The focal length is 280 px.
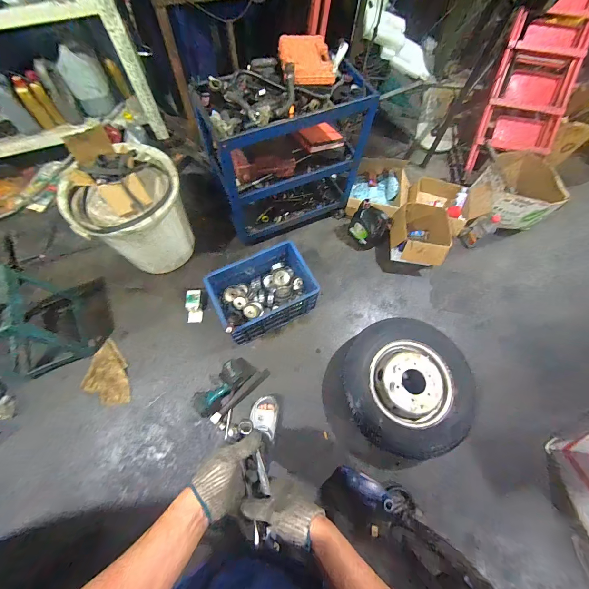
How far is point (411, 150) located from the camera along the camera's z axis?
2.28 metres

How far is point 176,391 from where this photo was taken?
1.42 m

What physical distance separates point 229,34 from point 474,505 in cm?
328.6

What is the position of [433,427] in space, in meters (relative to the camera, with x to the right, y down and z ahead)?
(0.618, 0.595, 1.245)

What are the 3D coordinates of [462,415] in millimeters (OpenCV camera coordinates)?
(755, 543, 1259)

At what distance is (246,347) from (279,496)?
3.382 feet

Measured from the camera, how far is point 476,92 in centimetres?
205.8

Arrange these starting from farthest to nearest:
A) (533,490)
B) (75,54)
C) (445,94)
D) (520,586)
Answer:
(445,94) → (75,54) → (533,490) → (520,586)

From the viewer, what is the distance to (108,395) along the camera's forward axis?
137.9 centimetres

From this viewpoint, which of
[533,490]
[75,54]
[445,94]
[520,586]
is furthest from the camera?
[445,94]

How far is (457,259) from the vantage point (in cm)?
191.1

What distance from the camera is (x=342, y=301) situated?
163.2cm

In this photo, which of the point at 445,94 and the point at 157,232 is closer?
the point at 157,232

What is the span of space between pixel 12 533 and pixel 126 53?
7.849ft

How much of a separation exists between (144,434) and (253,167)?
137.6cm

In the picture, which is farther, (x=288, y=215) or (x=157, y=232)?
(x=288, y=215)

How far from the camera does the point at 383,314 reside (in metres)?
1.63

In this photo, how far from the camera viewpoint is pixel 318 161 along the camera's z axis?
147.7cm

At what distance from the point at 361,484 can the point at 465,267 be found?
5.007ft

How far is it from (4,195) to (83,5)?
120.9 cm

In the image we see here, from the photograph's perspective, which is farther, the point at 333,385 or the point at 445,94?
the point at 445,94

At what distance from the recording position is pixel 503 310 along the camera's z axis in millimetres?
1715

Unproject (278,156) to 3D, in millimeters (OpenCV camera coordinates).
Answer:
(-80, -671, 1361)
